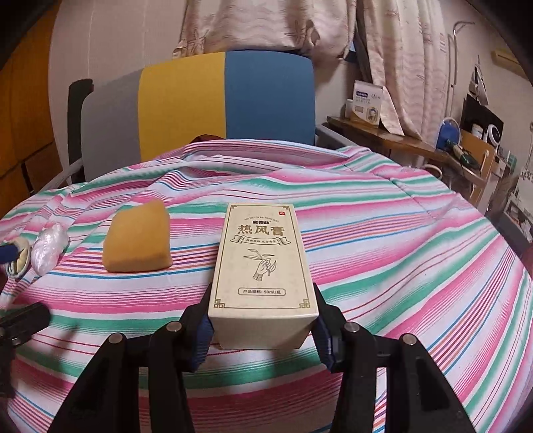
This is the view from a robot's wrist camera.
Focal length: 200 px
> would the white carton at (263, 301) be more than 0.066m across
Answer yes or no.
no
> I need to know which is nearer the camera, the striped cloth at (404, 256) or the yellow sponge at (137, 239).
yellow sponge
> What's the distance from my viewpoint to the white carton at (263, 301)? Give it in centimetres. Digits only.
9.0
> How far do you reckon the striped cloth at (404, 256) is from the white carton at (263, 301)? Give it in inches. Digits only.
7.0
